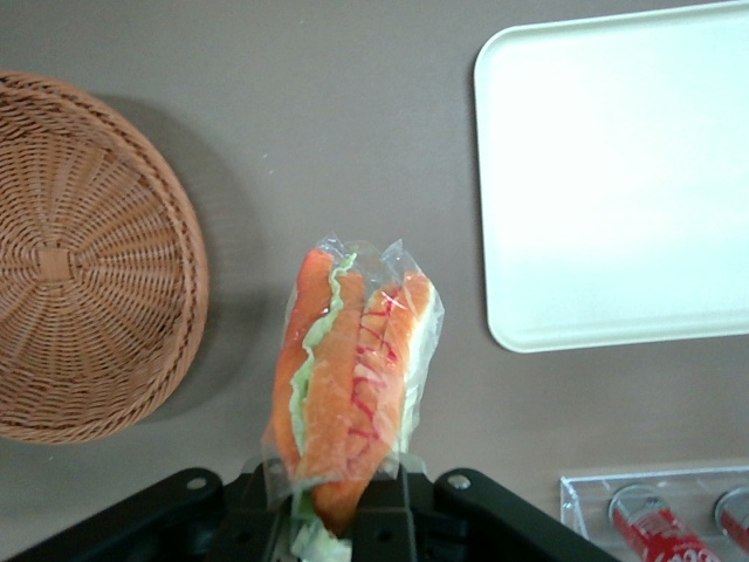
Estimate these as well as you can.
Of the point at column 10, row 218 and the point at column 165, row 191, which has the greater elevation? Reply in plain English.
The point at column 165, row 191 is higher.
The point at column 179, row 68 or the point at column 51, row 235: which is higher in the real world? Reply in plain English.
It's the point at column 51, row 235.
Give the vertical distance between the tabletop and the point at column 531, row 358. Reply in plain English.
It's 0 millimetres up.
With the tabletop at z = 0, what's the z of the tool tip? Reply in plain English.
I'd estimate 245 millimetres.
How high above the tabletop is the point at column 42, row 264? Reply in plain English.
Its height is 21 millimetres.
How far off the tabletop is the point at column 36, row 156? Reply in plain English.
It's 16 millimetres up.
